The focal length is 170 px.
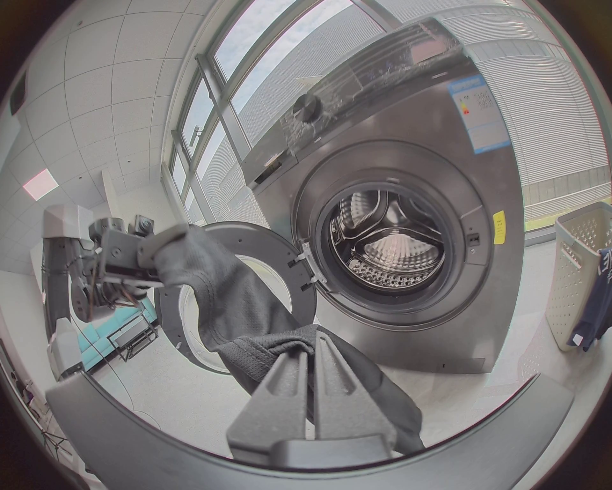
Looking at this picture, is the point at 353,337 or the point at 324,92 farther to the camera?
the point at 353,337

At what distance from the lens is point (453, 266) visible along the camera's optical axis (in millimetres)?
242

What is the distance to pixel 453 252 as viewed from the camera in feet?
0.77

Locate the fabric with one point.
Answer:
(255, 319)

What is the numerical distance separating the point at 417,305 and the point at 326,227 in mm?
285

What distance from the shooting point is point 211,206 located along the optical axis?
2.39m

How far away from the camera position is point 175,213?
120.18 inches

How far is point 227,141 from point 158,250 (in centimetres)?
192.6

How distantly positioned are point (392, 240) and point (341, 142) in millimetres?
443

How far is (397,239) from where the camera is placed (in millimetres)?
571

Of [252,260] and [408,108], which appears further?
[252,260]

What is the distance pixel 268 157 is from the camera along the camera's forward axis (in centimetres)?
37.1

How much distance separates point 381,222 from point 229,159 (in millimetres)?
1765

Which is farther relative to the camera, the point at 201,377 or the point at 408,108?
the point at 201,377

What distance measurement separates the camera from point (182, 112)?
1.80 meters

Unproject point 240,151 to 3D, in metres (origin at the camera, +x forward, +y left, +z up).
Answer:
(1.325, 0.601, 0.848)

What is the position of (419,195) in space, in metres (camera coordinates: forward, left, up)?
(0.235, -0.186, 0.081)

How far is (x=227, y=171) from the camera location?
5.684 feet
